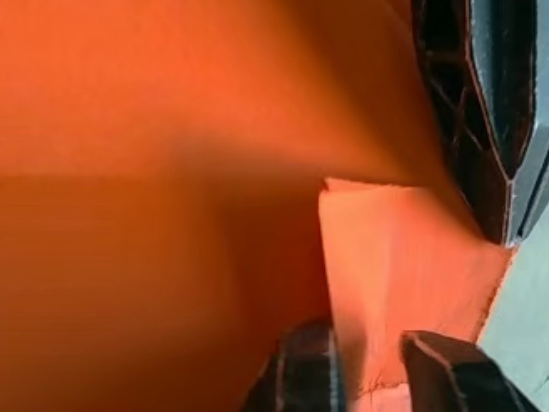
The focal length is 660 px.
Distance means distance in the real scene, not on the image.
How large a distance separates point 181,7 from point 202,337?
0.058m

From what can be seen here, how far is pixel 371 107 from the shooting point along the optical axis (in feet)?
0.415

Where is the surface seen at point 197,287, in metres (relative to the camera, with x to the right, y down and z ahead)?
(-0.012, 0.013, 0.100)

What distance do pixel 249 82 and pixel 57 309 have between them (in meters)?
0.051

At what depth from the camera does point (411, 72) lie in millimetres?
135

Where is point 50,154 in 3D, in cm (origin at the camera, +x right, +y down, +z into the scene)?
(-3.3, -0.8, 10.1)

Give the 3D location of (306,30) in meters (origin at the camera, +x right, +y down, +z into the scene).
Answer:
(0.006, -0.033, 0.127)

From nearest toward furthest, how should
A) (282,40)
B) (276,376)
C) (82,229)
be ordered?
(276,376) → (82,229) → (282,40)

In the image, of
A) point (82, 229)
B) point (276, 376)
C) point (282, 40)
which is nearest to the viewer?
point (276, 376)

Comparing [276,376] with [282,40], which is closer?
[276,376]

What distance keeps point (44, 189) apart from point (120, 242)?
1.3cm

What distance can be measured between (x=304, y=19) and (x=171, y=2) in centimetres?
2.6

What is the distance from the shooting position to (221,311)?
10.0 centimetres

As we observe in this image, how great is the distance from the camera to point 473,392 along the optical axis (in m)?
0.072

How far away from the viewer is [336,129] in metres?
0.120

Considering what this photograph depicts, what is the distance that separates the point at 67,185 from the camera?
10.0cm

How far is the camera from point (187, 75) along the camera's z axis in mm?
113

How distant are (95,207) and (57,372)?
0.025 meters

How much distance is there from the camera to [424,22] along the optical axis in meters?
0.114

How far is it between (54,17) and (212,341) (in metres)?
0.057

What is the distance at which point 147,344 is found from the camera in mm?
93

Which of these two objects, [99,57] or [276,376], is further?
[99,57]

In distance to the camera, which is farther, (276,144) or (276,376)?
(276,144)
